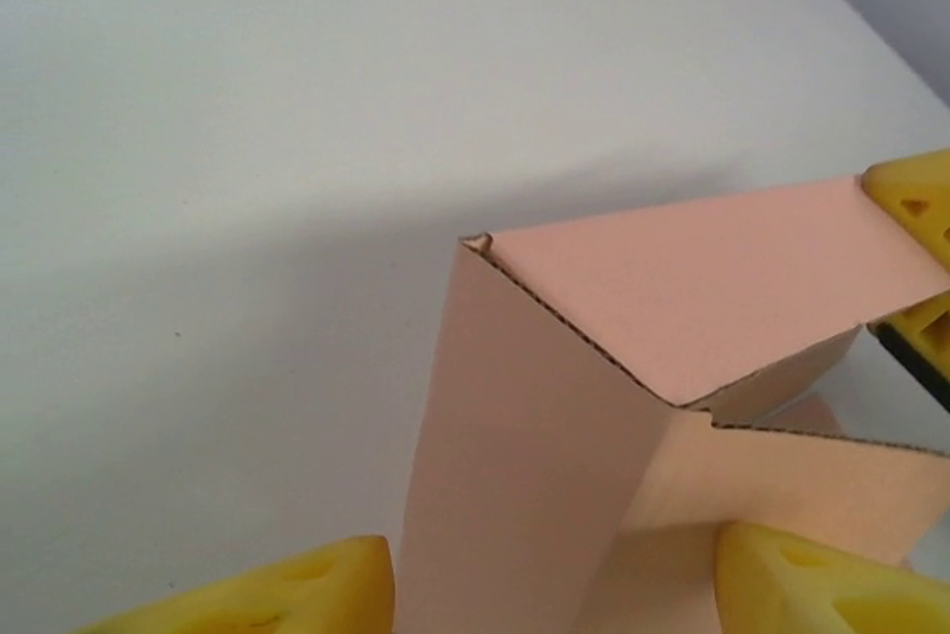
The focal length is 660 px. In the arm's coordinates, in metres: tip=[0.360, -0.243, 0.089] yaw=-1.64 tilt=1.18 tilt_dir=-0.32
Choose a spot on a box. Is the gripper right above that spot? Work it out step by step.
Box: at (538, 475)
Where the gripper would land: (546, 567)
Offset right in the image ≈ -0.007 m
Offset up in the image ≈ 0.009 m
Image right, in the arm's axes = (cos(yaw), sin(yaw)) = (cos(-1.64), sin(-1.64)) = (-0.069, -0.998)
Image up, in the arm's axes = (-sin(yaw), cos(yaw)) = (0.998, -0.069)
Move = offset right × image right + offset up × image up = -0.007 × (-0.069, -0.998) + 0.009 × (0.998, -0.069) = (0.009, 0.006) m
New position = tip + move = (0.360, -0.243) + (0.009, 0.006) = (0.369, -0.237) m
Length of the move = √(0.009² + 0.006²) = 0.011 m
Lined up (within 0.02 m)? 0.011 < 0.02, so yes
